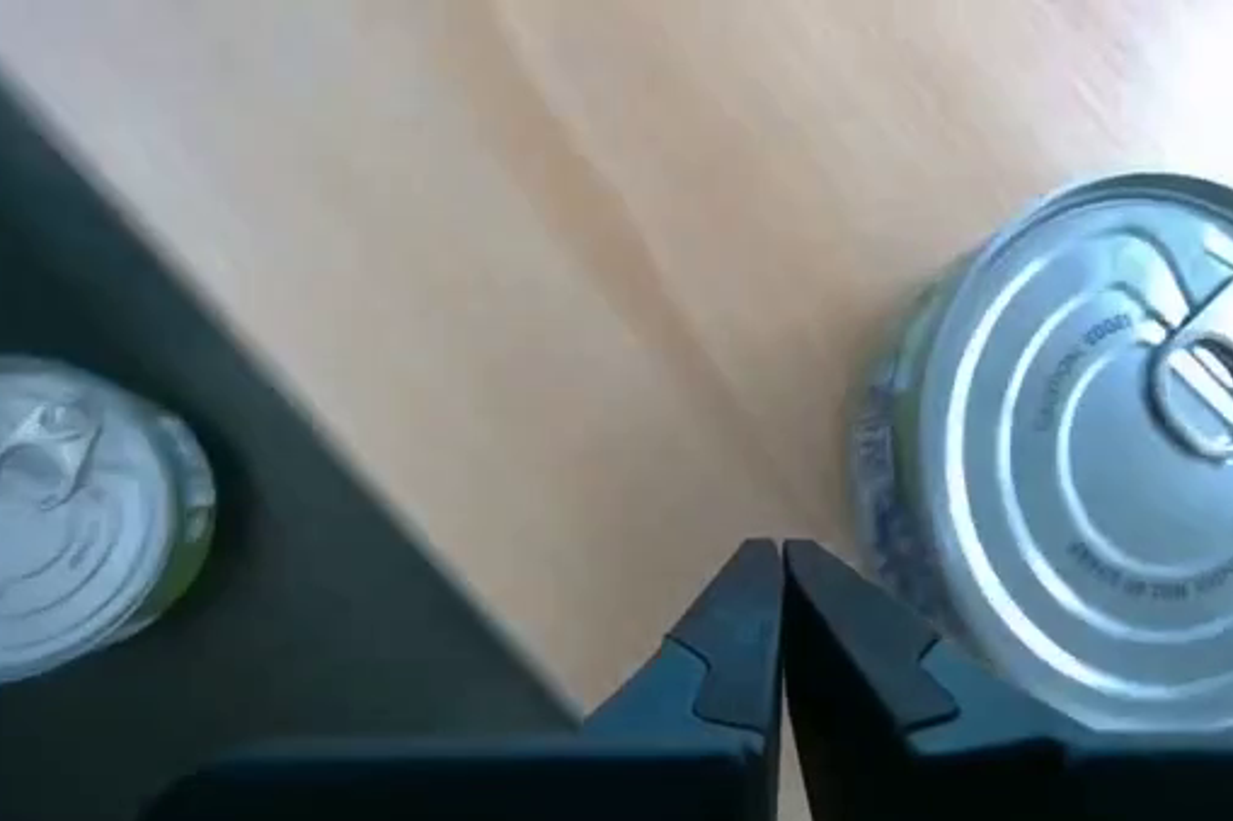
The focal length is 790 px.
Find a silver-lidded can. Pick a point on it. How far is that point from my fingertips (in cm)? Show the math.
Where the fingertips would meet: pixel (784, 572), depth ≈ 10.9 cm
Silver-lidded can: pixel (66, 471), depth ≈ 22.2 cm
Forward = object depth − fingertip depth = 22.2 − 10.9 = 11.3 cm
Right of the fingertips ≈ -19.4 cm
Down from the fingertips ≈ -0.9 cm
Distance = √(forward² + right² + down²) = √(11.3² + (-19.4)² + (-0.9)²) = 22.5 cm
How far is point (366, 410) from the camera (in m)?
0.14
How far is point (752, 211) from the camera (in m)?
0.16
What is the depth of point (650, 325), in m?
0.15
